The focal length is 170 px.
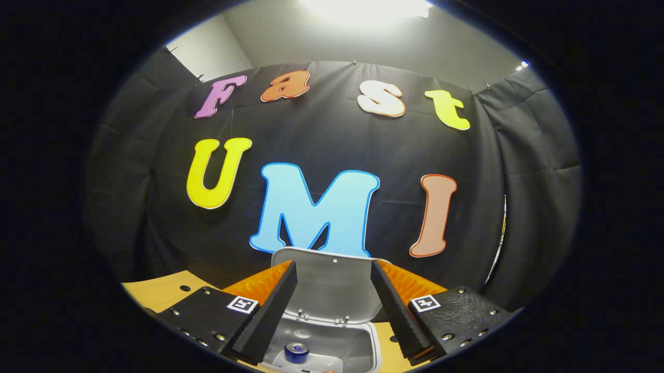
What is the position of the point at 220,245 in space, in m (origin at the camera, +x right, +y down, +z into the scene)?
(-0.398, 0.215, 0.452)

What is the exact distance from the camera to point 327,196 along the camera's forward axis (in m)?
0.43

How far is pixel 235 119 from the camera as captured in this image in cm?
52.9

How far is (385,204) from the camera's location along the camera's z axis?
1.426 feet

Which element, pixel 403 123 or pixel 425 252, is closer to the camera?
pixel 425 252

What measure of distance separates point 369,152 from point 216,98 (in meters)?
0.83

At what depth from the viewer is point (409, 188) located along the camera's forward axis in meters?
0.44

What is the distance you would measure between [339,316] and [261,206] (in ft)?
1.27

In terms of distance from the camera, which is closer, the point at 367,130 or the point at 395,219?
the point at 395,219

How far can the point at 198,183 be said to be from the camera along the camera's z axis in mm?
475

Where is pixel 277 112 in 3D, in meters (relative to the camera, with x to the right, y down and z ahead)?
(-0.205, -0.330, 0.520)

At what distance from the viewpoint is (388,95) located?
51.6cm

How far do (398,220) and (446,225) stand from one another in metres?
0.18

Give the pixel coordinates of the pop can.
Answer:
(296, 351)

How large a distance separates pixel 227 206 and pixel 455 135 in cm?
85.8

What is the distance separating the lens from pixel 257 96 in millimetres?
552

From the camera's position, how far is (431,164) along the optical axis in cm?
44.7
